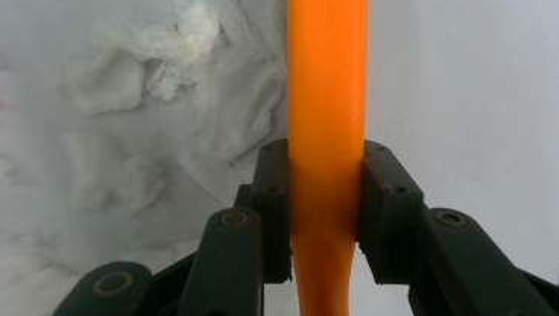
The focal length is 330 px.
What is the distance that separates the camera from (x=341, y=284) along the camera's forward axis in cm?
10.3

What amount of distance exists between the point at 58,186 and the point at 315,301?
12.6cm

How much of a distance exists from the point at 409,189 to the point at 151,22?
0.132 meters

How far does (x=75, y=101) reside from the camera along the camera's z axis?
14.9 centimetres

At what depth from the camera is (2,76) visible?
0.475 ft

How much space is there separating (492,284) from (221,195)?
4.93 inches

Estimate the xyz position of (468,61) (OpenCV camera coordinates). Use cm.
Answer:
(9.8, -5.0, 16.4)

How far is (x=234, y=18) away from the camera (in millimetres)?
149

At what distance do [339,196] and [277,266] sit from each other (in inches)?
1.05

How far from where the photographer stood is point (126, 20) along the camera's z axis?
147 mm

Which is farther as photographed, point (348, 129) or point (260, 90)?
point (260, 90)

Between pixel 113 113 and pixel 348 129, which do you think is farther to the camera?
pixel 113 113

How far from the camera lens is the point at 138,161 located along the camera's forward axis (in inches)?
6.05

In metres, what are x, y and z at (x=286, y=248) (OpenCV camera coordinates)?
(0.002, 0.021, 0.079)

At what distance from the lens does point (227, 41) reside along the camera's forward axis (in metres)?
0.150

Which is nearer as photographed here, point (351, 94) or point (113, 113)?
point (351, 94)

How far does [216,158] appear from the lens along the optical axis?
0.518 ft

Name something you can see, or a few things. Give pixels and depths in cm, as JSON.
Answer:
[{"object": "orange brush", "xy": [328, 66], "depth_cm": 8.5}]
